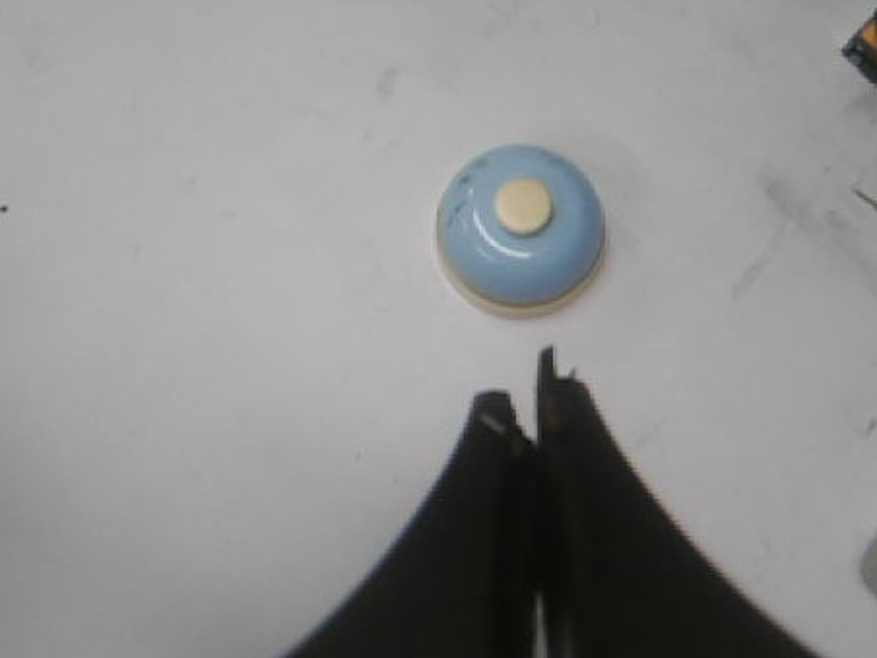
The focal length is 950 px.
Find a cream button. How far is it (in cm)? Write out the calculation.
Pixel: (524, 202)
Edges: (493, 206), (552, 206)
Size in pixels = 552 - 493 = 59 px
Actual size ≈ 1.9 cm
Depth = focal length × actual size / size in pixels = 950 × 1.9 / 59 = 30.6 cm
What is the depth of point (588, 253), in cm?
32.8
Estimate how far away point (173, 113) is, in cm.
36.5
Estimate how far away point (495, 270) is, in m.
0.322
